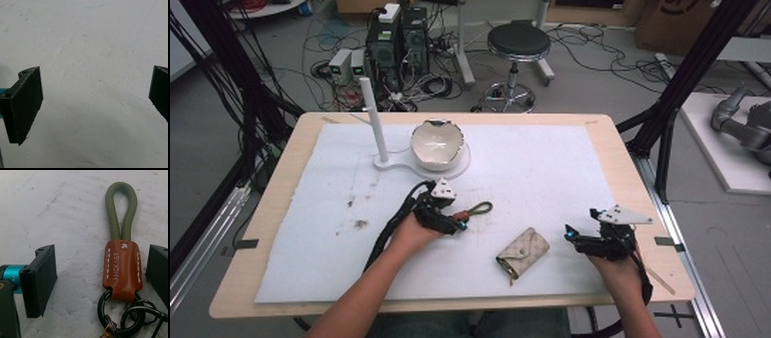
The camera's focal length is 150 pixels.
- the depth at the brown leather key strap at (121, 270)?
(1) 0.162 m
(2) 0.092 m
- 2
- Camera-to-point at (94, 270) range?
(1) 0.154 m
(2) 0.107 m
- 2
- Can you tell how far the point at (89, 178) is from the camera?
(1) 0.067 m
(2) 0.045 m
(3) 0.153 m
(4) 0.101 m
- 3
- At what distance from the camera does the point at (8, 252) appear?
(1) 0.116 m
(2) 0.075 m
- 1
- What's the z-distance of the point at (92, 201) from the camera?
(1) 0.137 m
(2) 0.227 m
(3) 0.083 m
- 1
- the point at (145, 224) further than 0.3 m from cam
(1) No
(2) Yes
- 1
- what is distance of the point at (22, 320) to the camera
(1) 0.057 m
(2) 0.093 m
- 2
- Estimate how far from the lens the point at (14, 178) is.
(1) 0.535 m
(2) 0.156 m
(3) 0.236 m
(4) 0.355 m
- 2
